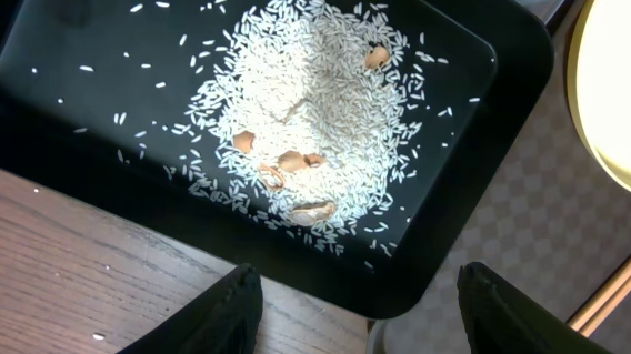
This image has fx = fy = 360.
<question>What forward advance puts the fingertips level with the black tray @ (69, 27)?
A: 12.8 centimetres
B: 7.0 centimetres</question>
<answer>A: 12.8 centimetres</answer>
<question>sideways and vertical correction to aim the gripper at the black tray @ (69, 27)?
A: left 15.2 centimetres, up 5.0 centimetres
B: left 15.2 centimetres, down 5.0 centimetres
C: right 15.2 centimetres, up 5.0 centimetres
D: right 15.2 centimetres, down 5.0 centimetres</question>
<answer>A: left 15.2 centimetres, up 5.0 centimetres</answer>
